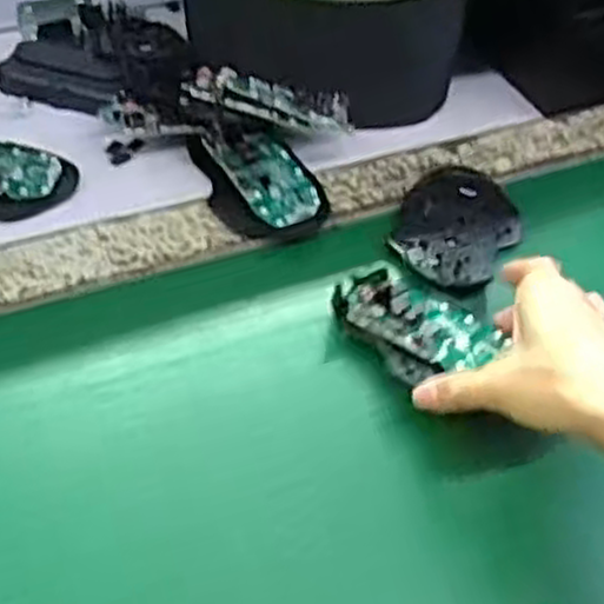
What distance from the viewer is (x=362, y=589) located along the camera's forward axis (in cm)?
46.3

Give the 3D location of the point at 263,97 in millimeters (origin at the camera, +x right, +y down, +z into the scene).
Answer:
(-26, -136, 602)

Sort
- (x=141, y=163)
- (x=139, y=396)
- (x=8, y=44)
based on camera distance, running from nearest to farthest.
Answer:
1. (x=139, y=396)
2. (x=141, y=163)
3. (x=8, y=44)

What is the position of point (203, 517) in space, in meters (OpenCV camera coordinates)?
(-0.052, 0.112, 0.479)

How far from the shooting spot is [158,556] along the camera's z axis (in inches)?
18.42

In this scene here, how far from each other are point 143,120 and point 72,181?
0.06 metres

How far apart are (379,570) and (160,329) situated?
0.18 metres

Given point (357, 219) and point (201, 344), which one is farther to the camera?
point (357, 219)

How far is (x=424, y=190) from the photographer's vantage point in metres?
0.61

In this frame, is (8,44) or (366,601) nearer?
(366,601)

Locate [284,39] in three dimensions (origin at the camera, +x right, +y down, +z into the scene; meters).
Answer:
(-0.012, -0.178, 0.616)

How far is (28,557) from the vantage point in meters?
0.45

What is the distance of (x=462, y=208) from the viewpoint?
1.971ft

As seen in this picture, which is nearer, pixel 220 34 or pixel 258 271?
pixel 258 271

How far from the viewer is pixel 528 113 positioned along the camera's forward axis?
2.267 ft

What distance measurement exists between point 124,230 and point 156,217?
2.2 centimetres

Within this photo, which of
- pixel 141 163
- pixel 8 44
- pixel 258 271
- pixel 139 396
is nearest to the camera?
pixel 139 396

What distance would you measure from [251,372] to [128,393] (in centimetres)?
6.8

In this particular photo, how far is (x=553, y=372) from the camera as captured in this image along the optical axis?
1.300ft

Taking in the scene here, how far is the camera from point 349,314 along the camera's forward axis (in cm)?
51.5

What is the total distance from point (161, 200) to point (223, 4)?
0.14m

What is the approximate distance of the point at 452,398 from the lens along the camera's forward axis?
1.474ft

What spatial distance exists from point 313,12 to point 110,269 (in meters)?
0.22
